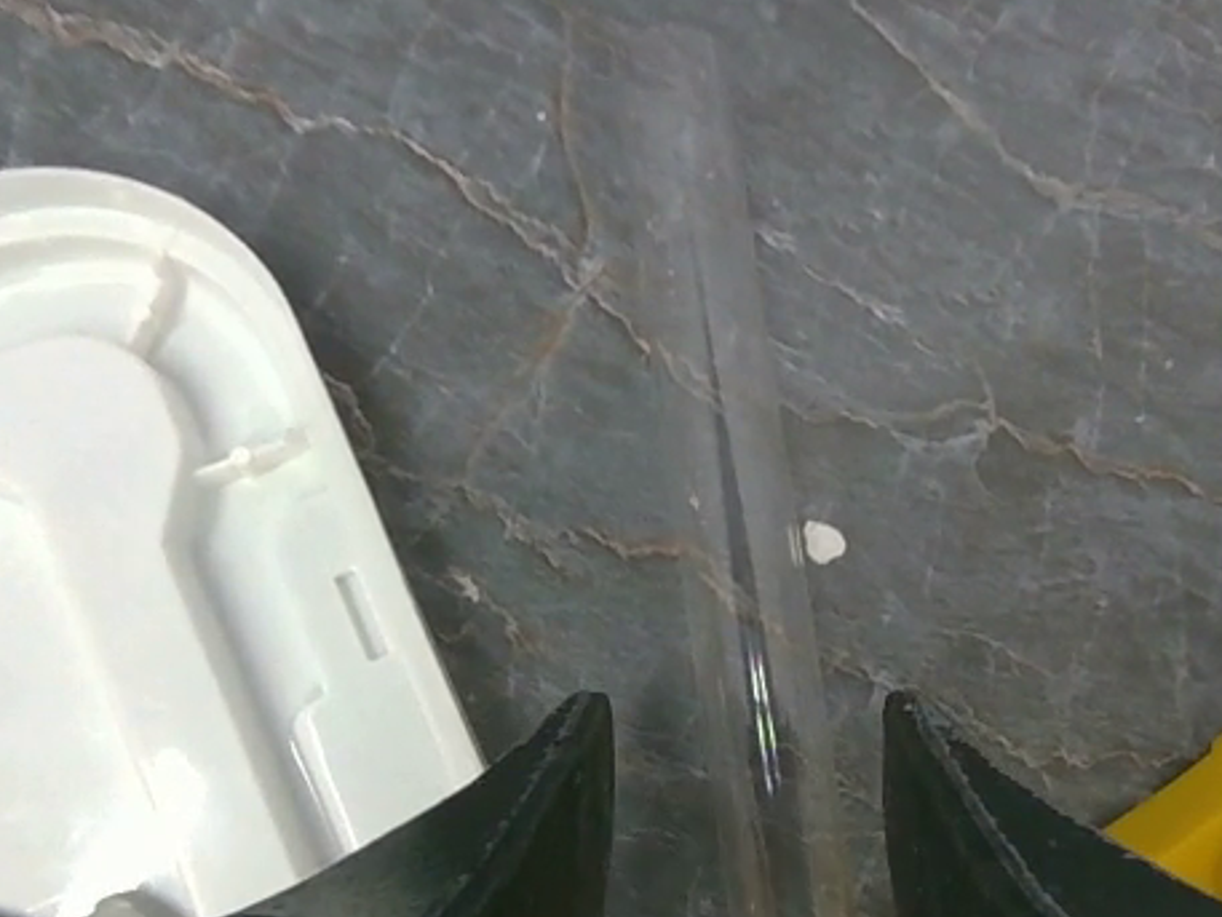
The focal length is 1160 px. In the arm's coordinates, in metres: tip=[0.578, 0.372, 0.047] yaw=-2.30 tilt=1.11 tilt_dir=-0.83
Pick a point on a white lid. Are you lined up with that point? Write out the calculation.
White lid: at (36, 672)
Where the gripper would land if it went straight down: (712, 728)
Offset right in the image ≈ -0.095 m
Offset up in the image ≈ 0.005 m
Image right, in the arm's axes = (cos(yaw), sin(yaw)) = (cos(-2.30), sin(-2.30)) = (-0.666, -0.746)
Image up, in the arm's axes = (-sin(yaw), cos(yaw)) = (0.746, -0.666)
Move = offset right * image right + offset up * image up = -0.095 * (-0.666, -0.746) + 0.005 * (0.746, -0.666) = (0.067, 0.068) m
New position = tip + move = (0.578, 0.372) + (0.067, 0.068) = (0.645, 0.440) m
Length of the move = sqrt(0.067^2 + 0.068^2) = 0.095 m
Lined up (within 0.02 m)? 0.095 >= 0.02, so no
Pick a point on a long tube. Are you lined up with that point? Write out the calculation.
Long tube: at (696, 308)
Where the gripper would land if it went straight down: (712, 728)
Offset right in the image ≈ -0.005 m
Offset up in the image ≈ 0.067 m
Image right, in the arm's axes = (cos(yaw), sin(yaw)) = (cos(-2.30), sin(-2.30)) = (-0.666, -0.746)
Image up, in the arm's axes = (-sin(yaw), cos(yaw)) = (0.746, -0.666)
Move = offset right * image right + offset up * image up = -0.005 * (-0.666, -0.746) + 0.067 * (0.746, -0.666) = (0.053, -0.041) m
New position = tip + move = (0.578, 0.372) + (0.053, -0.041) = (0.631, 0.331) m
Length of the move = sqrt(0.053^2 + (-0.041)^2) = 0.067 m
Lined up (within 0.02 m)? 0.067 >= 0.02, so no
